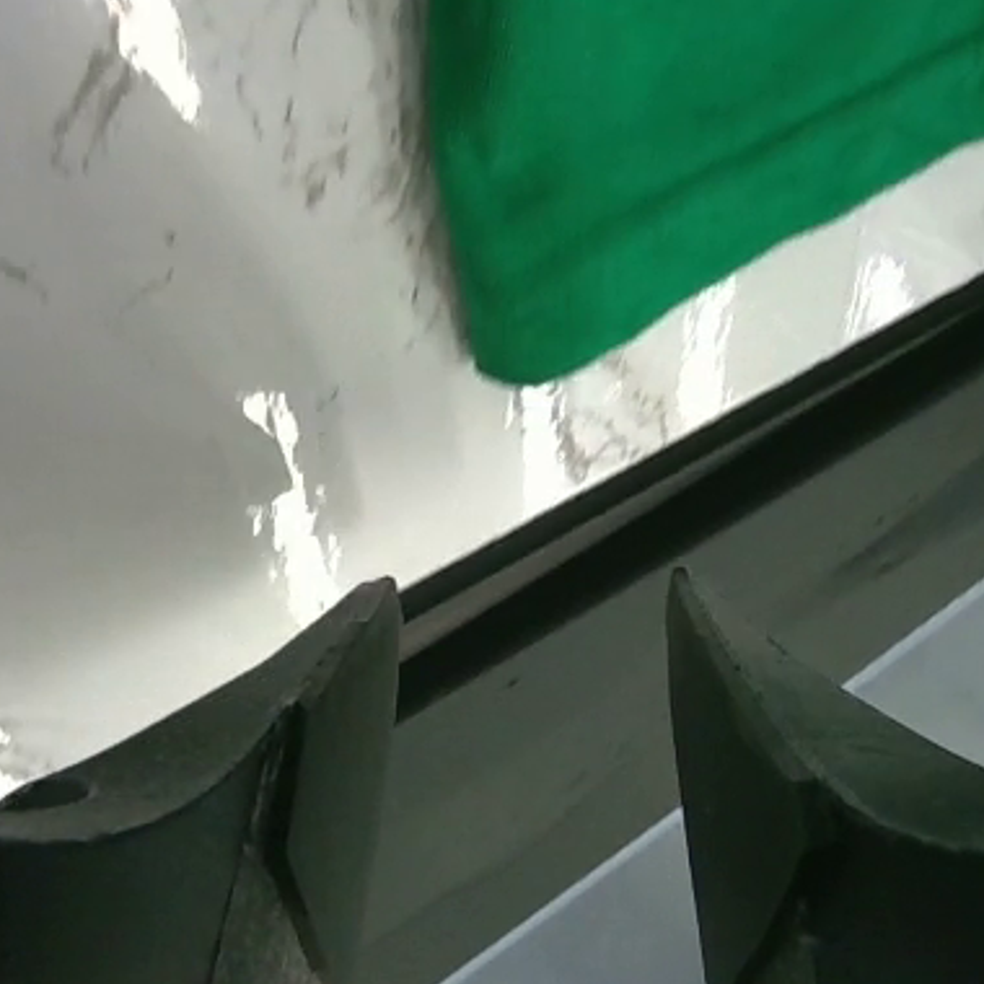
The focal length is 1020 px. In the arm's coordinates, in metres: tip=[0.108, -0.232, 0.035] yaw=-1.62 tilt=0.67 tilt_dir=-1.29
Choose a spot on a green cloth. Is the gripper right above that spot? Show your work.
Green cloth: at (692, 53)
Where the gripper would land: (417, 498)
Gap right in the picture ~ 0.044 m
Gap up in the picture ~ 0.066 m
Picture right, in the arm's axes = (cos(yaw), sin(yaw)) = (cos(-1.62), sin(-1.62)) = (-0.049, -0.999)
Picture up, in the arm's axes = (-sin(yaw), cos(yaw)) = (0.999, -0.049)
Move = gap right * picture right + gap up * picture up = 0.044 * (-0.049, -0.999) + 0.066 * (0.999, -0.049) = (0.064, -0.047) m
Target = tip + move = (0.108, -0.232) + (0.064, -0.047) = (0.172, -0.279) m
Distance to move = sqrt(0.064**2 + (-0.047)**2) = 0.079 m
Lined up (within 0.02 m)? 0.079 >= 0.02, so no
